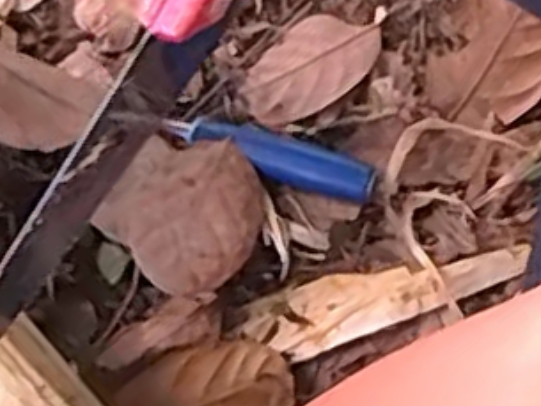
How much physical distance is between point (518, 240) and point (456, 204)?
1.57 inches

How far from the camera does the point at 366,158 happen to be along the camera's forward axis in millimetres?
602

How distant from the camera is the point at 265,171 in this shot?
0.59 meters

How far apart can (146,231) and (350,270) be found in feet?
0.37

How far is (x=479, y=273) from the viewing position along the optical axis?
580mm

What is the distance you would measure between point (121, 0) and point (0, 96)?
98 mm

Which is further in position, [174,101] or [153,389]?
[174,101]

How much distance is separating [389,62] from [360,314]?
158 mm

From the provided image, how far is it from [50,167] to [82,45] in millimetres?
89

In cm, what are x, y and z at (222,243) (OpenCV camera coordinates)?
(-2.5, 2.2, 57.4)

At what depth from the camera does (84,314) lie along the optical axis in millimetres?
586

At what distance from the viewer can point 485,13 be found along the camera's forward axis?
2.130 feet

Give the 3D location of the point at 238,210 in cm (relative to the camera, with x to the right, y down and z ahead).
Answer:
(-1.7, 0.4, 58.3)

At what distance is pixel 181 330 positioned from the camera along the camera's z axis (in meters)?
0.57

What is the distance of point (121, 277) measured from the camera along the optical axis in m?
0.59

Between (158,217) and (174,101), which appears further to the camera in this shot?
(174,101)

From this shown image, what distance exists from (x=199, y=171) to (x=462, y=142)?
152mm

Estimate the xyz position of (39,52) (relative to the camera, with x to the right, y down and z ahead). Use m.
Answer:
(-0.135, -0.088, 0.663)

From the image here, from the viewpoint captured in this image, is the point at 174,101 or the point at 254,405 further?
the point at 174,101

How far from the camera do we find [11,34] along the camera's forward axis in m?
0.66

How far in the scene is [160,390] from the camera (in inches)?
22.65
